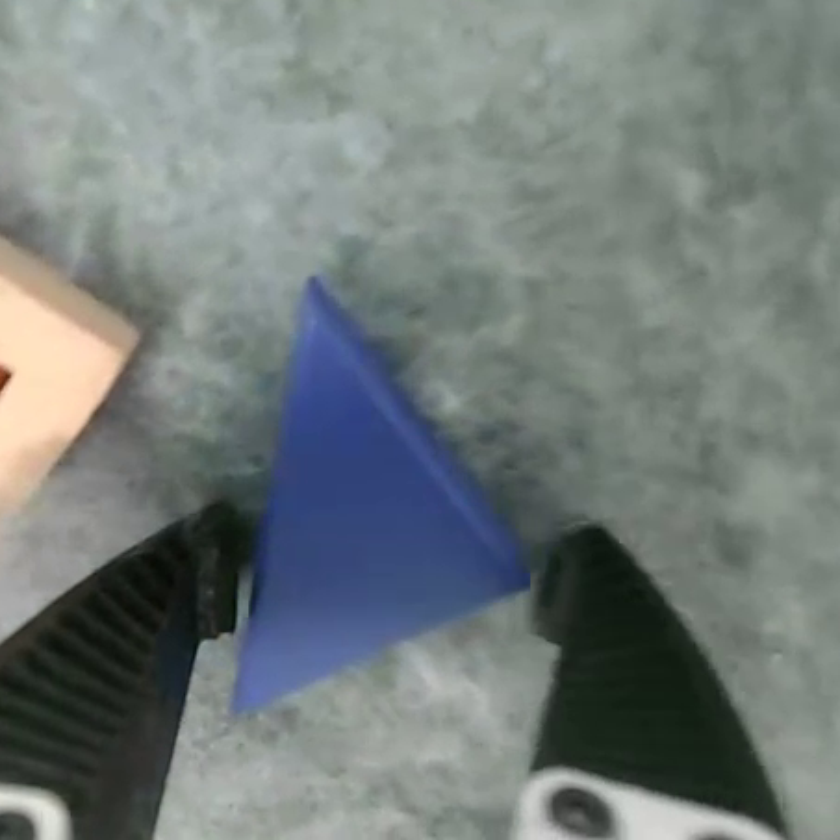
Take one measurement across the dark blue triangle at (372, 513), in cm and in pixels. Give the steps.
Real size: about 3.4 cm
Opposite edges: (270, 494), (521, 542)
Size in pixels = sqrt((521 - 270)^2 + (542 - 494)^2) = 256 px
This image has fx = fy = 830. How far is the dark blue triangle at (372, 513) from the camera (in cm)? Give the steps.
Distance from the camera = focal length * real size / size in pixels = 830 * 3.4 / 256 = 11.0 cm
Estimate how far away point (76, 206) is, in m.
0.092
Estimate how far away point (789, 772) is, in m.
0.131
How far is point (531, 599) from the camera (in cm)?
11.6
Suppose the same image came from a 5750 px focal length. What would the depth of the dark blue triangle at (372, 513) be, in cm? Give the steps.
Distance from the camera = focal length * real size / size in pixels = 5750 * 3.4 / 256 = 76.4 cm
